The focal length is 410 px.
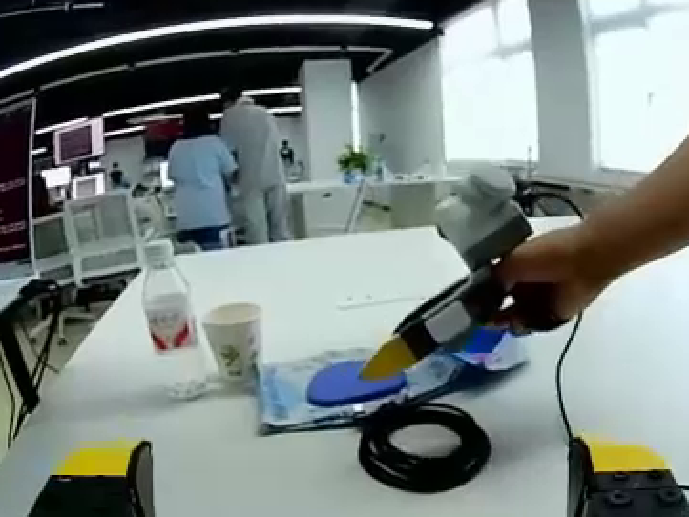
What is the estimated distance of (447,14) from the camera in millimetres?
4000

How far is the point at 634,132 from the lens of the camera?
7.236 ft

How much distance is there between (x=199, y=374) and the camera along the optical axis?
1.401ft

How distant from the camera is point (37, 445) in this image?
30.8cm

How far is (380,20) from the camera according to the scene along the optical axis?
3971 mm

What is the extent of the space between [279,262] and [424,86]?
4674 mm

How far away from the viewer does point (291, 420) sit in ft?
1.212

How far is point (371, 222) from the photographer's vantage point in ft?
13.291

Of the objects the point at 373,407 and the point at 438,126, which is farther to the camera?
the point at 438,126

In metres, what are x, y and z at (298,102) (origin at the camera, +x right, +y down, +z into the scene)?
(-0.725, -2.481, 6.057)

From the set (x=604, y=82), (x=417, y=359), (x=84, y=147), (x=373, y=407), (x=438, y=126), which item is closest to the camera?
(x=417, y=359)

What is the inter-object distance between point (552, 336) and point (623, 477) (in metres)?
0.496

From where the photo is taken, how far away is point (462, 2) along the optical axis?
3.652 m

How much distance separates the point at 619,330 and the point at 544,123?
10.277 feet

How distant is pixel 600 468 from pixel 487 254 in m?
0.246

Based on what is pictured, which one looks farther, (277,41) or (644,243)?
(277,41)

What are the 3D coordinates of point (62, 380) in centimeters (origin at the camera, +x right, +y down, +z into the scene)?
(-39.8, 16.6, 44.7)

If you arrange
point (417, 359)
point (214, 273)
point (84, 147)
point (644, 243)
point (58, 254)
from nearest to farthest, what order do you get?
point (644, 243)
point (417, 359)
point (214, 273)
point (58, 254)
point (84, 147)

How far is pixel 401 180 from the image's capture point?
12.057ft

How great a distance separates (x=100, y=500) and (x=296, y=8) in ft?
15.517

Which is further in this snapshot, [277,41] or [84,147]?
[277,41]

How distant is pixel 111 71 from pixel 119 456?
600.4cm

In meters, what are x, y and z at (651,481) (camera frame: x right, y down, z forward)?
(0.075, 0.053, 0.065)
